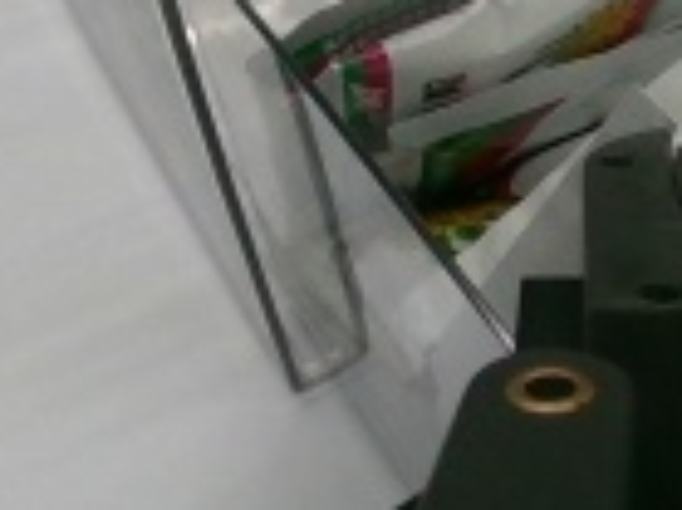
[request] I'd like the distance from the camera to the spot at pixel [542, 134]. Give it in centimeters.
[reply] It's 17.5 centimeters away.
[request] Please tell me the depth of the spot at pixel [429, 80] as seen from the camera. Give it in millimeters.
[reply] Maybe 163 millimeters.
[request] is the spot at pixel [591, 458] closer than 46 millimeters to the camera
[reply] no
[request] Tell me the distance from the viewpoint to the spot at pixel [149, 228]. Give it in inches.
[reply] 10.2 inches or so.
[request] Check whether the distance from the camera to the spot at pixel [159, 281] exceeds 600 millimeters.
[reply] no
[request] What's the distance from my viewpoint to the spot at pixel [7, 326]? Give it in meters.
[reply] Close to 0.248 meters.
